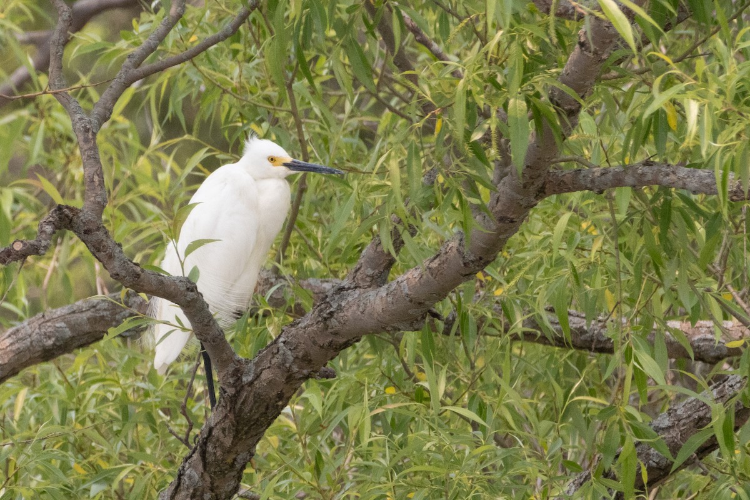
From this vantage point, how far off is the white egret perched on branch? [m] around 1.59 meters
